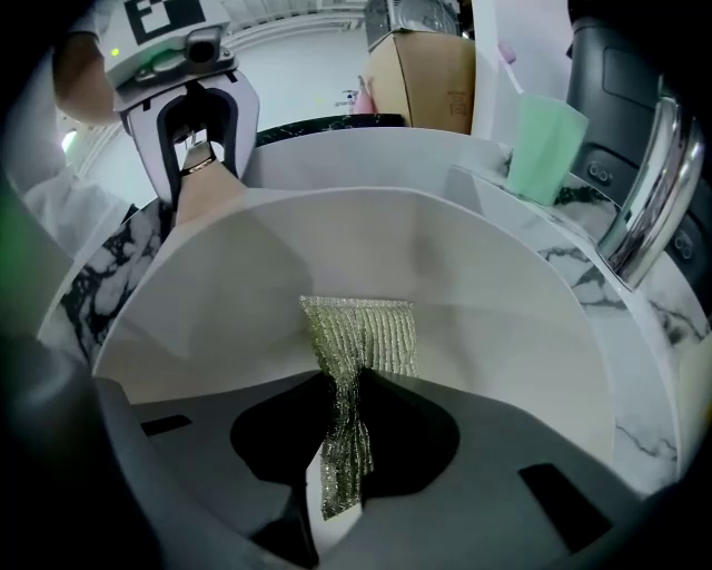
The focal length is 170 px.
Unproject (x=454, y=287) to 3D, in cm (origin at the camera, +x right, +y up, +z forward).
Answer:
(7.7, -0.2, 11.6)

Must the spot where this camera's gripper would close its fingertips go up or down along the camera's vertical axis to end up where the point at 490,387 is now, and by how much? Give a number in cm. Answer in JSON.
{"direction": "down", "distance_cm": 3.5}

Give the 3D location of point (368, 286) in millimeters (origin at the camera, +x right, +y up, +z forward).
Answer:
(13, -2, 129)

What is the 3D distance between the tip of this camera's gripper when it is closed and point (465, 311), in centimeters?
10.3

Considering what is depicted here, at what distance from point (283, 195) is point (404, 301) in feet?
0.382

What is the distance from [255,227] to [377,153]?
0.497ft

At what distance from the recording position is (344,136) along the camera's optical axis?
5.38 inches

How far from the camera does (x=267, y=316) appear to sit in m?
0.110

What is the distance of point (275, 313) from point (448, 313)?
0.437 ft

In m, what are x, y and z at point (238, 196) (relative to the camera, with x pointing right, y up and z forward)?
(-0.071, 0.055, 0.087)

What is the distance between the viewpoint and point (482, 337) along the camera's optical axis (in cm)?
11.9

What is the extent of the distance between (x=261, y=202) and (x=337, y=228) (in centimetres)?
4.7

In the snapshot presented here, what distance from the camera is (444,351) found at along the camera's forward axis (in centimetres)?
13.6

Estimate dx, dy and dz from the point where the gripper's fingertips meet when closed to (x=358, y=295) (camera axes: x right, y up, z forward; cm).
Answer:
(1.2, 4.4, 2.4)

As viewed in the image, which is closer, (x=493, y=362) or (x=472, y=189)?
(x=493, y=362)

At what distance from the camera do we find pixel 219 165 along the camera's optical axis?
0.094 metres

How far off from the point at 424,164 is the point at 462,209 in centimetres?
12.3

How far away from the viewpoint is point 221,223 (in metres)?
0.079

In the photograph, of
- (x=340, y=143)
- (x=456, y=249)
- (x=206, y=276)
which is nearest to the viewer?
(x=206, y=276)

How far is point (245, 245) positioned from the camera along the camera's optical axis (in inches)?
3.43

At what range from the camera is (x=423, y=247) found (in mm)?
109

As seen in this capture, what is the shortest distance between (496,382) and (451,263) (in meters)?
0.111

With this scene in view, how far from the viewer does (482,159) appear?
16.0cm

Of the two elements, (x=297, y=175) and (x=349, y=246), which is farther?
(x=297, y=175)

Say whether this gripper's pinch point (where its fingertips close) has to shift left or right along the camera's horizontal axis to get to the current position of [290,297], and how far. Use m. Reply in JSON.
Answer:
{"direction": "left", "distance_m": 0.036}

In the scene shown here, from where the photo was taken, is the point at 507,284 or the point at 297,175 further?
the point at 297,175

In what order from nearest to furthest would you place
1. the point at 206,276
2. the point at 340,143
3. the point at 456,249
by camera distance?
the point at 206,276, the point at 456,249, the point at 340,143
